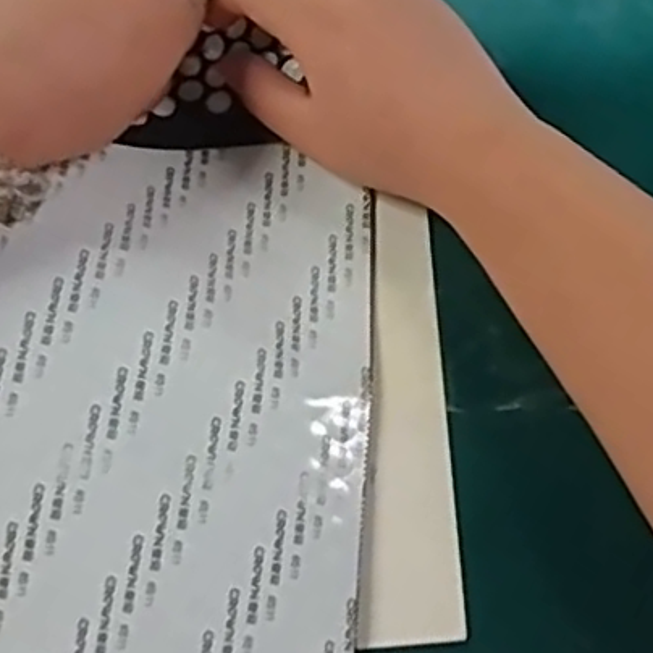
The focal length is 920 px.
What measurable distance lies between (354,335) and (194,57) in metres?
0.132

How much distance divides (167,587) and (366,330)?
0.105 metres

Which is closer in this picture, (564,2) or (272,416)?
(272,416)

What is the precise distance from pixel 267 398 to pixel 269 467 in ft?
0.073

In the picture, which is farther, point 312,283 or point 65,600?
point 312,283

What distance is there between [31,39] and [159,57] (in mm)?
45

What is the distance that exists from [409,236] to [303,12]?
0.090 m

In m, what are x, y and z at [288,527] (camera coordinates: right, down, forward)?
(-0.011, 0.063, 0.302)

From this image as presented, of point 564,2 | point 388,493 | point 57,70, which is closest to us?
point 57,70

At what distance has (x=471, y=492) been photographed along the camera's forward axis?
0.315 meters

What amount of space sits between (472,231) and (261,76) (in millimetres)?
97

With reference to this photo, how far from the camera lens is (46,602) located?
0.956 feet

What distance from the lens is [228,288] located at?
1.066ft

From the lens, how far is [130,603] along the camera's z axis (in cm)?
29.2

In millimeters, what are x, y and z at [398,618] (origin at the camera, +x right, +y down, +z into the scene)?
(24, 93, 304)

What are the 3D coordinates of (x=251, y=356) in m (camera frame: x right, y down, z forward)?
(-0.025, 0.009, 0.313)

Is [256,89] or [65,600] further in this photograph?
[256,89]

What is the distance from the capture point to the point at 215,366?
1.012 feet

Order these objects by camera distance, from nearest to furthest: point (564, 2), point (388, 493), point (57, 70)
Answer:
point (57, 70)
point (388, 493)
point (564, 2)

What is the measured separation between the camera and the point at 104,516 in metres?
0.294

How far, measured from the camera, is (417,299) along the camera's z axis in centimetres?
33.2

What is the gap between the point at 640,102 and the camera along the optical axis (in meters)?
0.345

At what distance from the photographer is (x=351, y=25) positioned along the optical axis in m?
0.302
